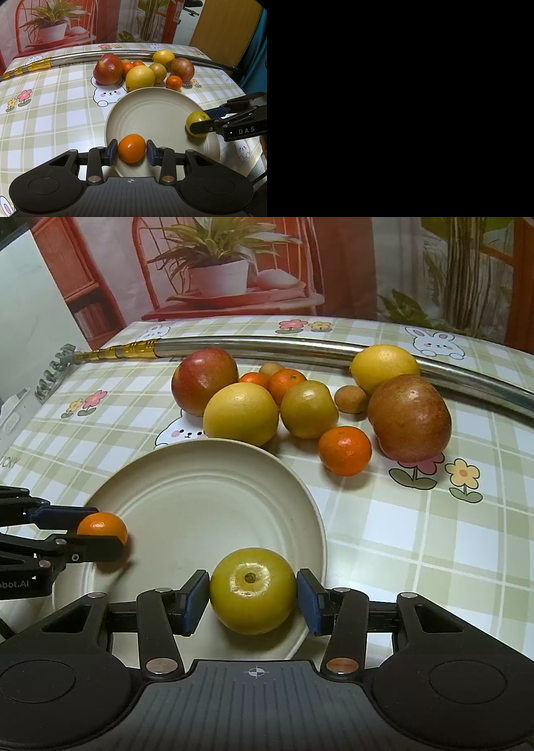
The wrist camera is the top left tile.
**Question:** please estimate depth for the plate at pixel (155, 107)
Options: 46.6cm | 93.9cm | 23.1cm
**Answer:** 23.1cm

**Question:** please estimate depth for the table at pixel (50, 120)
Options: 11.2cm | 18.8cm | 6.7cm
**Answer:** 18.8cm

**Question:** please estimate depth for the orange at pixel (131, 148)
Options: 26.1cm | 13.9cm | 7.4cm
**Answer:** 13.9cm

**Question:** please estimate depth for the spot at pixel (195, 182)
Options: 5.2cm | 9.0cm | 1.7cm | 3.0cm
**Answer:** 5.2cm

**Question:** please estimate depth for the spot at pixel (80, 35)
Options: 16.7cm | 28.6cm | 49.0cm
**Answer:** 49.0cm

